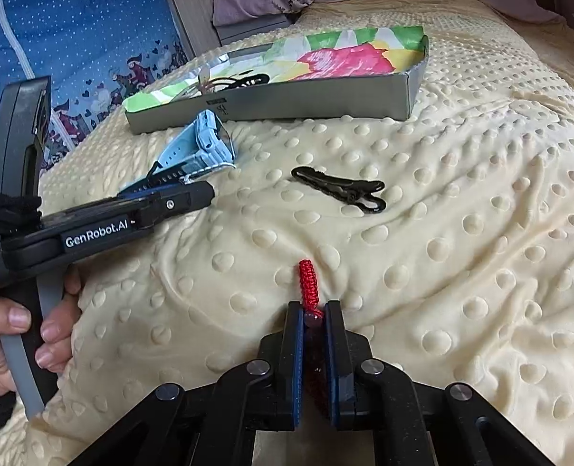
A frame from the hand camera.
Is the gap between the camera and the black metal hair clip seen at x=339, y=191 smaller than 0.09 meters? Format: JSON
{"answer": false}
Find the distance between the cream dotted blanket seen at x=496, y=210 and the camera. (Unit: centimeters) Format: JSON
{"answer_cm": 11.3}
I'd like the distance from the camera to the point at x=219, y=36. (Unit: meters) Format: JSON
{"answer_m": 1.327}
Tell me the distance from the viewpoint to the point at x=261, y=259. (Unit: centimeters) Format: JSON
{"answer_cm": 12.4}
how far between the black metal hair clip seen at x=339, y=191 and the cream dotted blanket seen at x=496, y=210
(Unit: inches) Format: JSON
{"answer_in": 3.1}
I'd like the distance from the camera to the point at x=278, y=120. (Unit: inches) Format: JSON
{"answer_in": 9.1}
